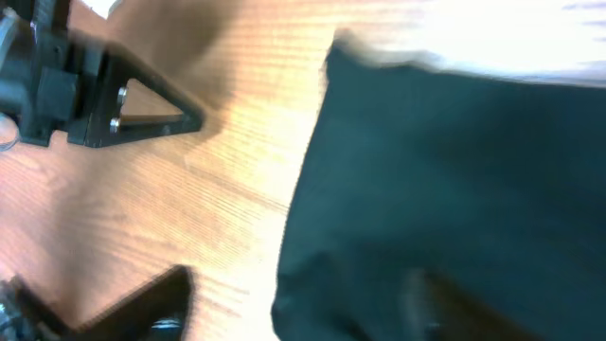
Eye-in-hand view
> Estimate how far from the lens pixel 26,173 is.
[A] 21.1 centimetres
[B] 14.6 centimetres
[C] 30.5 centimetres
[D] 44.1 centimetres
D
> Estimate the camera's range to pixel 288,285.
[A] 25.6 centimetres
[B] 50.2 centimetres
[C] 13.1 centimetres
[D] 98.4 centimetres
A
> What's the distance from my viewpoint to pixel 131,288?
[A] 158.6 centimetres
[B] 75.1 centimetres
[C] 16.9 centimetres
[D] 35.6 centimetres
D
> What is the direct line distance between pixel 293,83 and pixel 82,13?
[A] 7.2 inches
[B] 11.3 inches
B
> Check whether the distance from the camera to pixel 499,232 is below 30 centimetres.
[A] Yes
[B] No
A
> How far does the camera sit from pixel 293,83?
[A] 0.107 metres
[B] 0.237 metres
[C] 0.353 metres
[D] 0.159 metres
B
